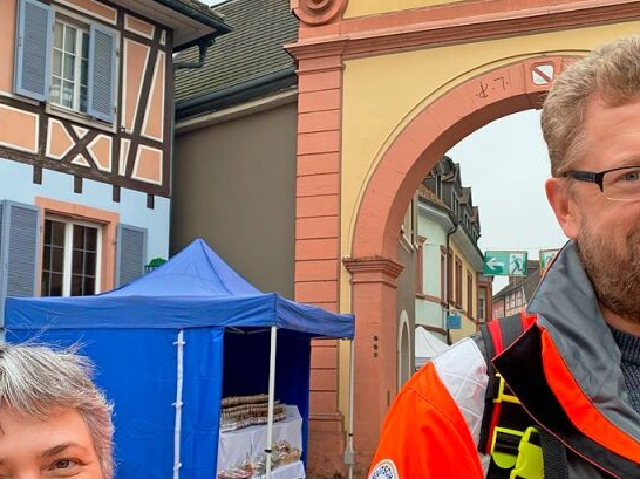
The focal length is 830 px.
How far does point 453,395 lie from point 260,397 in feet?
27.5

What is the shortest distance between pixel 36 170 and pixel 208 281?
13.7 feet

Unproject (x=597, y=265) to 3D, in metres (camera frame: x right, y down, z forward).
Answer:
(0.49, 0.05, 1.48)

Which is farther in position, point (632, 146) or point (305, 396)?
point (305, 396)

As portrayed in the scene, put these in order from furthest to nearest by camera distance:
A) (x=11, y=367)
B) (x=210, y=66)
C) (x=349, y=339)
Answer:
(x=210, y=66) → (x=349, y=339) → (x=11, y=367)

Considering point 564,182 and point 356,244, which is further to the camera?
point 356,244

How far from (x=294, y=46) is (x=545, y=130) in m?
11.4

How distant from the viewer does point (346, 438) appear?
11.4 meters

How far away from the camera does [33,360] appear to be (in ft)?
4.84

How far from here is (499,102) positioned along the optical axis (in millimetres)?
11552

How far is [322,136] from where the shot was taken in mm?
12390

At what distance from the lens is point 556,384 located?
1326mm

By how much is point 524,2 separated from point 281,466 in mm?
6908

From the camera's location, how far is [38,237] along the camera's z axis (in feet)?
37.3

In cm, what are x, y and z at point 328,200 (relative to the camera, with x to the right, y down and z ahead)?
(13, -55, 1216)

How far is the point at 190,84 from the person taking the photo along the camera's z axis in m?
14.9

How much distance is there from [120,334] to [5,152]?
412 cm

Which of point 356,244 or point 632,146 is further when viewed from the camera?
point 356,244

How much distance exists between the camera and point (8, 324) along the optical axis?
29.1 ft

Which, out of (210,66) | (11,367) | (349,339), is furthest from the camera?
(210,66)

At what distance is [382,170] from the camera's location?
39.2 ft

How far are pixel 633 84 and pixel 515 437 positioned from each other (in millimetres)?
647

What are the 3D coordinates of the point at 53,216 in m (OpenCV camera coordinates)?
(-3.78, -0.32, 11.89)
